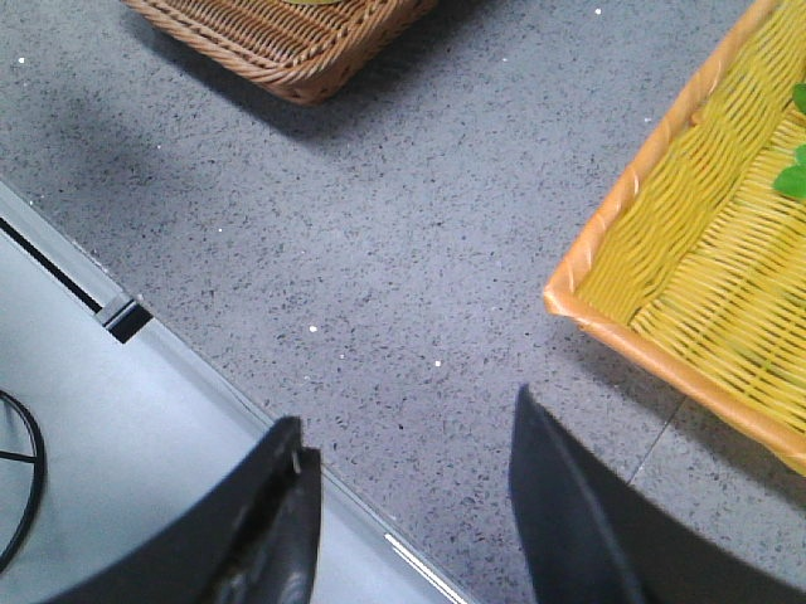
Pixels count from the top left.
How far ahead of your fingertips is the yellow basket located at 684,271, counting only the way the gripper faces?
I'd say 22.4 cm.
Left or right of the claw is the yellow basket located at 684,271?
My answer: right.
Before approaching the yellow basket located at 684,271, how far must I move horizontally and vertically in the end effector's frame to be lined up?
Go 15.0 cm right and 4.0 cm down.
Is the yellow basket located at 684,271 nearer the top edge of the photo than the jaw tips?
Yes.
